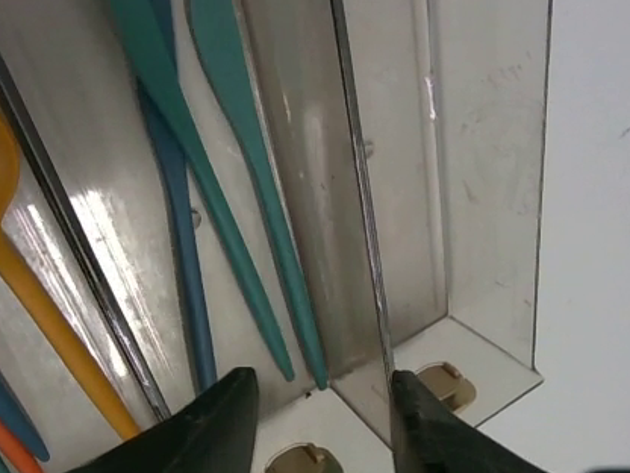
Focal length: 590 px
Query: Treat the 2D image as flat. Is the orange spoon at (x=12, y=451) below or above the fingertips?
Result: Below
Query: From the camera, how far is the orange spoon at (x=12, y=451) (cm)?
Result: 21.1 cm
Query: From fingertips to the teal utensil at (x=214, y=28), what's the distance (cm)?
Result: 11.9 cm
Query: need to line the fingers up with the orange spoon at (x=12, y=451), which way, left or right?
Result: Left
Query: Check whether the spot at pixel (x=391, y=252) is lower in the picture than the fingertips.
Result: No
